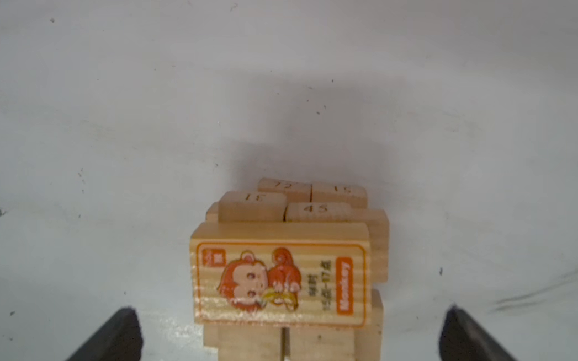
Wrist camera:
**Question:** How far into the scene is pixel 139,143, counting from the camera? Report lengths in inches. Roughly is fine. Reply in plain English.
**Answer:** Approximately 7 inches.

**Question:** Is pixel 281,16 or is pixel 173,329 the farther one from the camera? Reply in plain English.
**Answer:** My answer is pixel 173,329.

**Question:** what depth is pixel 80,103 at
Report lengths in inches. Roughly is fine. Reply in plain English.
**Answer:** Maybe 7 inches.

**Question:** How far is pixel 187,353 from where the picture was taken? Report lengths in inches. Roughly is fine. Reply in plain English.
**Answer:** Close to 8 inches.

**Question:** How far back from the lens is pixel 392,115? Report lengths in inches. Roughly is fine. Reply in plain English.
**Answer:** Its depth is about 7 inches.

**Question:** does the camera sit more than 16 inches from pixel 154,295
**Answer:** no

